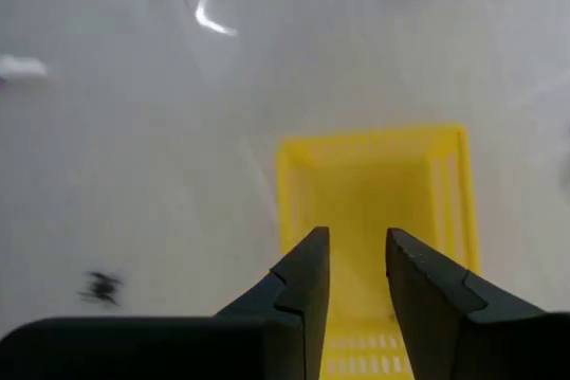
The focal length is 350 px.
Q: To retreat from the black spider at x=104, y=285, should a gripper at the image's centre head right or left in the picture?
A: right
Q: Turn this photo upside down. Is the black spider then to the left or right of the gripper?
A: right
